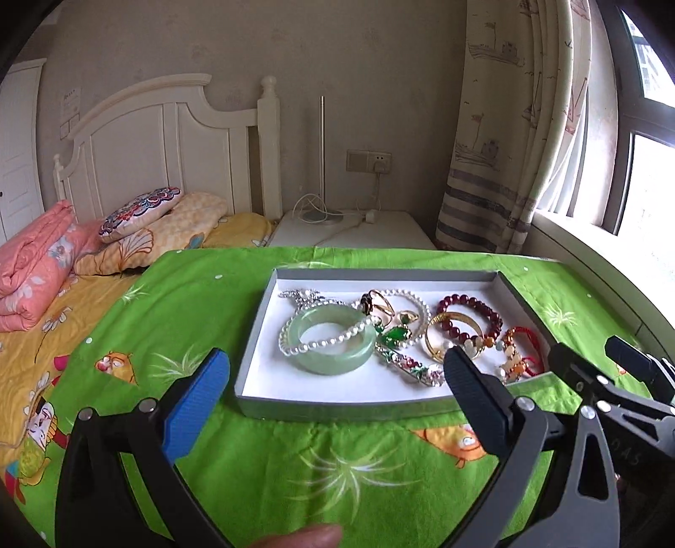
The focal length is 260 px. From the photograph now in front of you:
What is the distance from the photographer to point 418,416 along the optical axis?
0.166 metres

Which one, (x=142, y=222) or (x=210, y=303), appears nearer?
(x=210, y=303)

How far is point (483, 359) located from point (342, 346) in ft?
0.449

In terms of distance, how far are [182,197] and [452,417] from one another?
3.531ft

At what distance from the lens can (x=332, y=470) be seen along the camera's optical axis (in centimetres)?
13.5

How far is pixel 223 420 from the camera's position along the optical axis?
161 mm

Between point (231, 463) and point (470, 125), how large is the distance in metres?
0.897

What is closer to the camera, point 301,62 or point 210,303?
point 210,303

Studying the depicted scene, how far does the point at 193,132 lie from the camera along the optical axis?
81.7 centimetres

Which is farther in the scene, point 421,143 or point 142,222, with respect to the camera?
point 421,143

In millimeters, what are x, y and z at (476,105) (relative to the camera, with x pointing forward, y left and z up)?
(573, -425, 520)

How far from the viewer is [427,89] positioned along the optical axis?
0.773 meters

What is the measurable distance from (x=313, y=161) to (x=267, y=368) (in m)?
0.912

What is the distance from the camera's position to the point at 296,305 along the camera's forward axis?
0.280 meters

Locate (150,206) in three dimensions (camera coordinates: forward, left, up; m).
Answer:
(0.688, 0.628, 0.239)

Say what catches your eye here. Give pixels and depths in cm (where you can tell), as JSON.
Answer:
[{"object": "tray", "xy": [338, 407], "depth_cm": 15.2}, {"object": "jade bangle", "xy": [328, 345]}]

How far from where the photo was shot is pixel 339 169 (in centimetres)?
96.2

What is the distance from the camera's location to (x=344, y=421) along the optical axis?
0.164 metres
